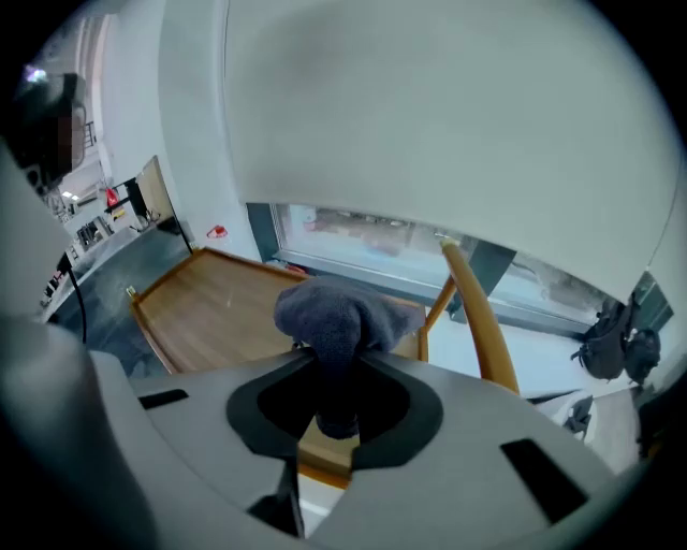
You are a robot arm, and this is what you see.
Please determine how far apart the cloth at pixel (333, 312) and pixel (279, 165) are. 19.0 inches
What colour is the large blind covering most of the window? The blind is a pale greyish white.
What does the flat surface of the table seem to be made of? It seems to be made of wood.
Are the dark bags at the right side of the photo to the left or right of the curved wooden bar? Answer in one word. Right
Is it more than 7.5 inches from the camera to the cloth at pixel (333, 312)? No
